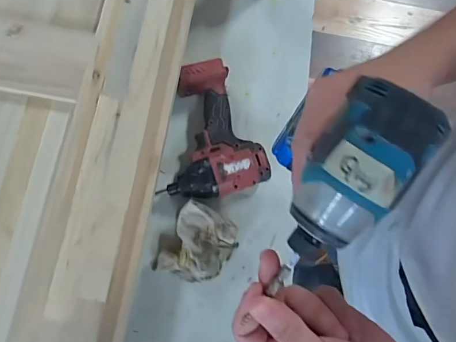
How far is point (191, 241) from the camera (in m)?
0.52
